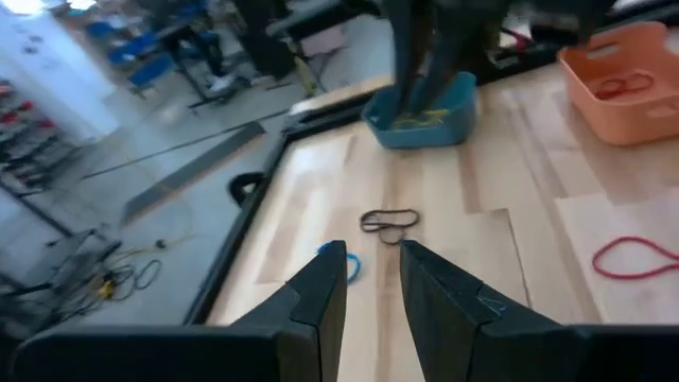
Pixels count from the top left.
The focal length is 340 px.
The camera's distance to pixel [546, 141] comes out to 40.5 cm.
The range from the camera to pixel [67, 295] is 240.3 cm.
The real-world distance between pixel [479, 37] and the blue basket at pixel [418, 113] is approximately 6.3 cm.
Given the blue basket at pixel [418, 113] and pixel [392, 365], the farther one from the lens is pixel [392, 365].
From the lens, pixel [48, 318] is about 223.9 cm away.
The depth of pixel [349, 261] is 39.8 cm.
Along the camera's viewing axis, pixel [514, 209] is 35.5 cm out.
